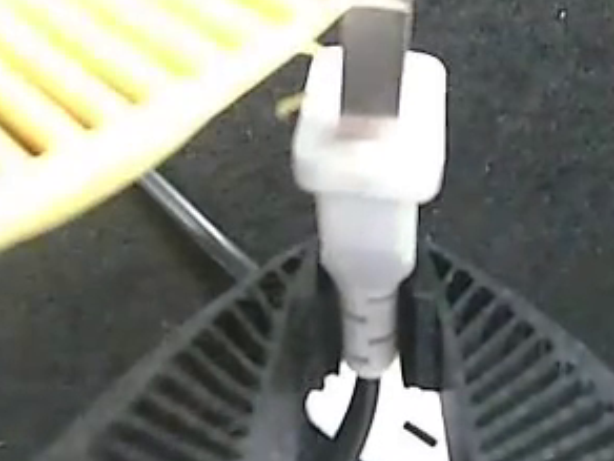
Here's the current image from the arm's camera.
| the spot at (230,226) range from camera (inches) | 7 |
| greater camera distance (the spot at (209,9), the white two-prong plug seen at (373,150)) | white two-prong plug seen at (373,150) |
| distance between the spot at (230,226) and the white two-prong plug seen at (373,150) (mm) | 85 |
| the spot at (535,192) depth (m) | 0.18 |
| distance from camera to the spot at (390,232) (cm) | 11 |
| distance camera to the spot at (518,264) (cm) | 18 |
